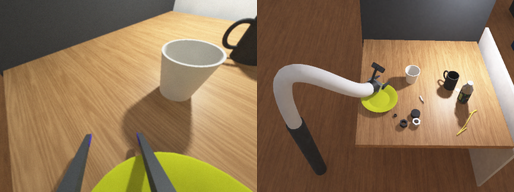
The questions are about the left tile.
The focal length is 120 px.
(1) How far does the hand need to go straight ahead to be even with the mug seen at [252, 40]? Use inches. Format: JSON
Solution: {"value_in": 5}
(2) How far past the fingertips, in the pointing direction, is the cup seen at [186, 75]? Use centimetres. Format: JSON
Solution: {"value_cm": 3}
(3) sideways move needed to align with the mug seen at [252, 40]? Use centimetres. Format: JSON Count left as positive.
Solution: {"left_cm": -30}
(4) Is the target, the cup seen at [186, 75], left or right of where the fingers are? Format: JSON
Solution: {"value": "right"}
